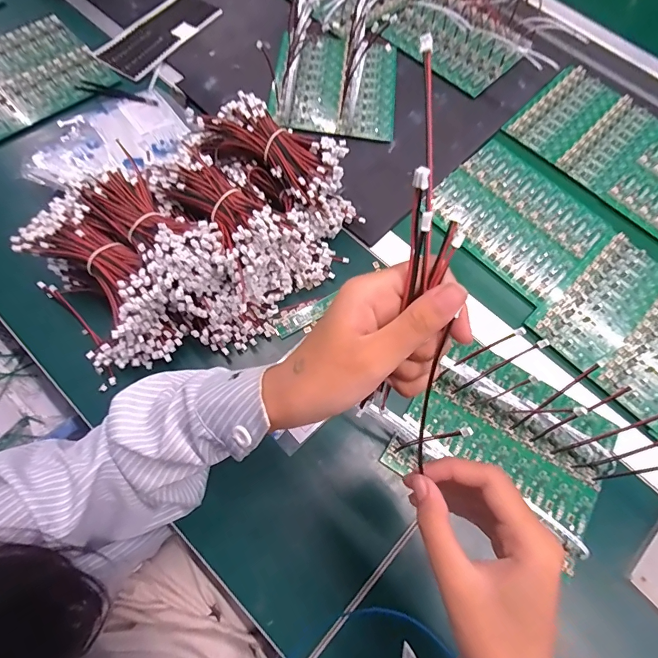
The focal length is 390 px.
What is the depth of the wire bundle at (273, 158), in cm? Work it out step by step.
Edges: (206, 116), (361, 219)
Physical size ~ 22.1 cm
Size in the image = sqrt((361 - 206)**2 + (219 - 116)**2) = 186 px
Distance from the camera = focal length * physical size / size in the image = 390 * 22.1 / 186 = 46.3 cm
